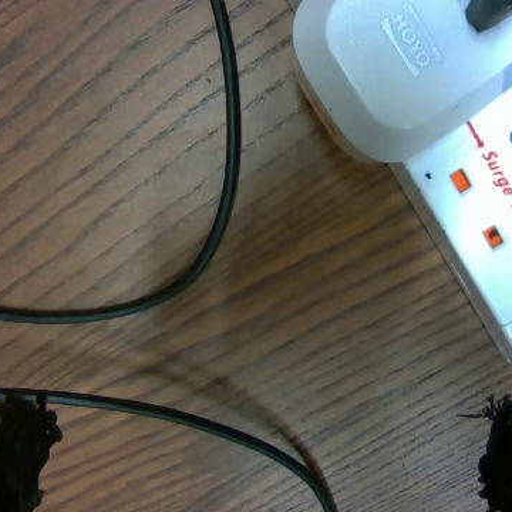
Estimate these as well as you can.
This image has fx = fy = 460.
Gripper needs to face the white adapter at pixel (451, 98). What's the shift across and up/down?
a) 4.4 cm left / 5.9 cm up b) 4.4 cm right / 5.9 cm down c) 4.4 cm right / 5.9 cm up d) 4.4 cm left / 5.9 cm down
c
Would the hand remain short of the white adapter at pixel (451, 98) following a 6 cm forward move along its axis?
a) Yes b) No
b
